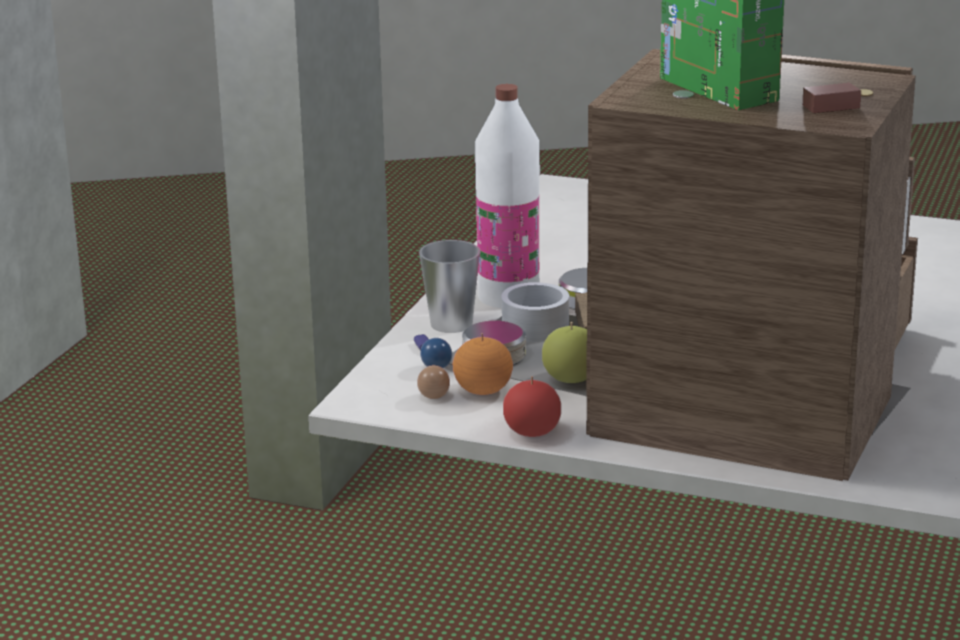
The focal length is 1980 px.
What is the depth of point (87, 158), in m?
5.720
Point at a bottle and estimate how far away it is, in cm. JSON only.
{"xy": [507, 199], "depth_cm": 272.1}
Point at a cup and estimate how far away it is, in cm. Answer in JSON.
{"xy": [450, 283], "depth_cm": 268.0}
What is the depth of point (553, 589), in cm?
370.2
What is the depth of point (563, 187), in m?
3.228
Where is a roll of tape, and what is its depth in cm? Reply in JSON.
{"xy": [536, 308], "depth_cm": 267.0}
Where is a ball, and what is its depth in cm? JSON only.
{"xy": [433, 382], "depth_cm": 251.2}
